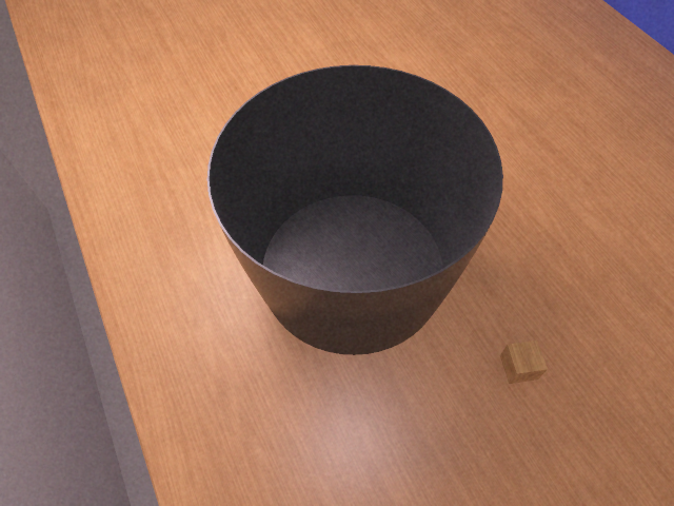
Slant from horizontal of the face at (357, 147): 82 degrees
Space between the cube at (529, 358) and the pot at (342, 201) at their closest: 7.6 centimetres
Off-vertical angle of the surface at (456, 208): 8 degrees
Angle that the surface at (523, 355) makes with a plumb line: 90 degrees
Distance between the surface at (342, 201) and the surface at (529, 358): 28.2 centimetres
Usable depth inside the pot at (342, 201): 17.8 centimetres
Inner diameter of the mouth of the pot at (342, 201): 24.9 centimetres
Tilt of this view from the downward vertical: 32 degrees
